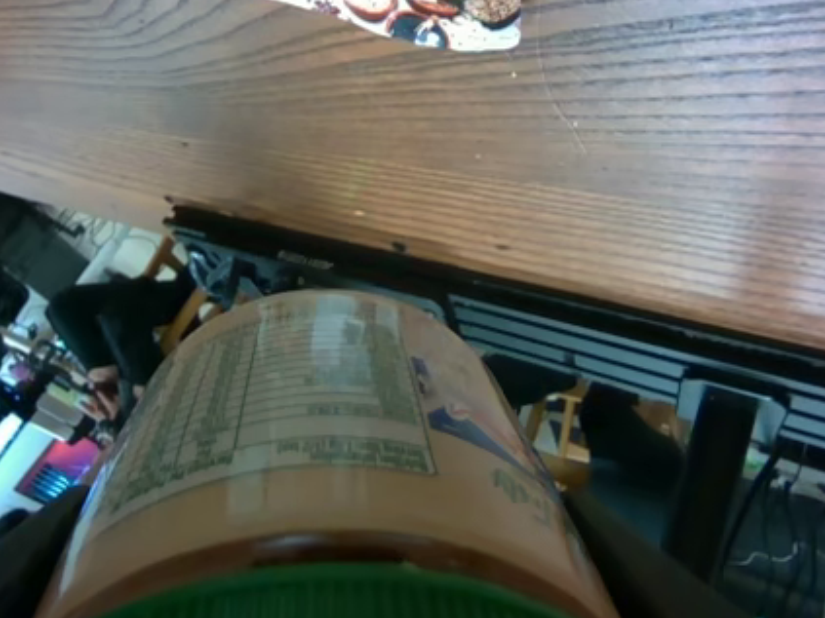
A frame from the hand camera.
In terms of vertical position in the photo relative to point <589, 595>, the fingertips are further up.
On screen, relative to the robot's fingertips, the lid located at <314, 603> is lower.
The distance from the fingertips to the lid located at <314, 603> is 0.04 m.
